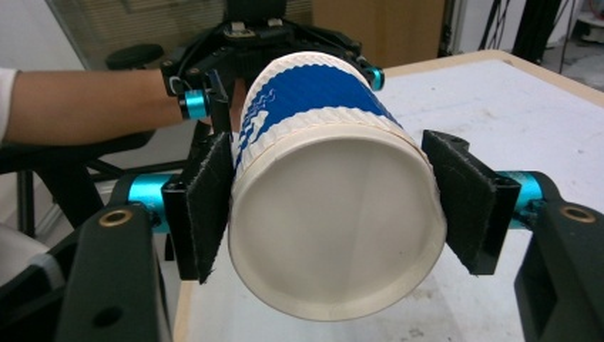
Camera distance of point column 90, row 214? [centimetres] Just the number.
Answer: 45.9
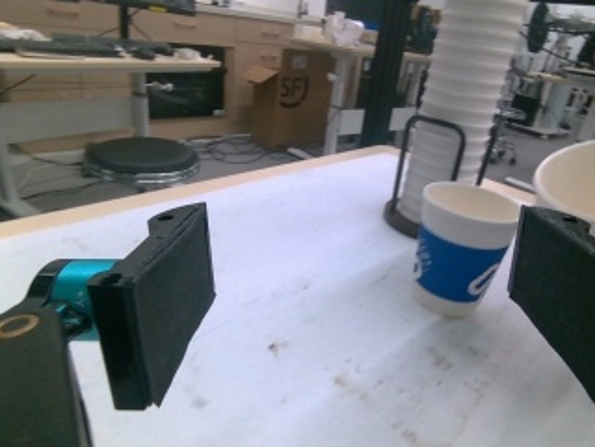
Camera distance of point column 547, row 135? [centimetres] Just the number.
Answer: 427.5
